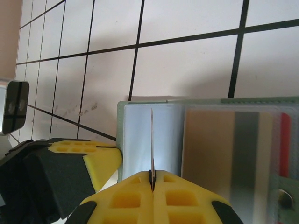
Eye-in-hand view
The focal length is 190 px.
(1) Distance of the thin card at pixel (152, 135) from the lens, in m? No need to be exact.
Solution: Around 0.15 m.
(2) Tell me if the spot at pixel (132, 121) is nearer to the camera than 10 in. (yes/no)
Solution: Yes.
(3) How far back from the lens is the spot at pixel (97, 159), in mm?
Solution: Around 158 mm.
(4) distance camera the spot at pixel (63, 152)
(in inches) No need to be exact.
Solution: Around 6 in.
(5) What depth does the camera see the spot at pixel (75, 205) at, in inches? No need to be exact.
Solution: Around 6 in.
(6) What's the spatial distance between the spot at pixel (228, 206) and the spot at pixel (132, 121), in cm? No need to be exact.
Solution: Around 12 cm.
